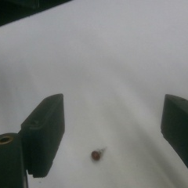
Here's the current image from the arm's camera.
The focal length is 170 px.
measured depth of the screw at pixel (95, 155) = 19 cm.
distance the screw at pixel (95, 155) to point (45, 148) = 13 cm.
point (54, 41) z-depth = 31 cm.
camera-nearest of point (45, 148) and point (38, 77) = Point (45, 148).
